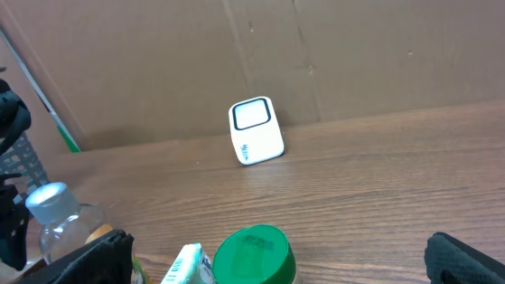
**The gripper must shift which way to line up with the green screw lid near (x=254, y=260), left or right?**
Left.

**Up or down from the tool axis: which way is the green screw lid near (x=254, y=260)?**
It's down.

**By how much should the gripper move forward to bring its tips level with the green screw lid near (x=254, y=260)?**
About 9.8 centimeters along the axis.

